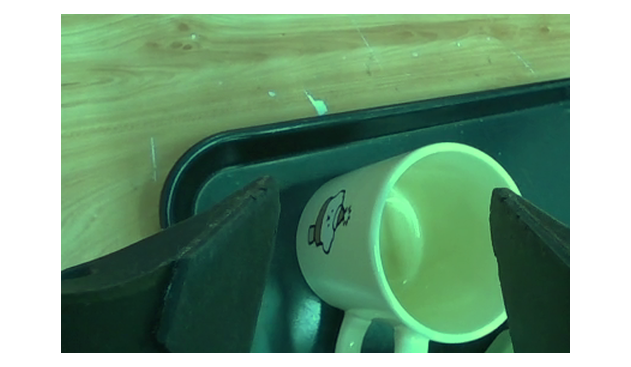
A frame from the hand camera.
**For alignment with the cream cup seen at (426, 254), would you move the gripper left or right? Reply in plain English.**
Right!

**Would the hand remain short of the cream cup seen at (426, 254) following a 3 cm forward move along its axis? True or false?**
true

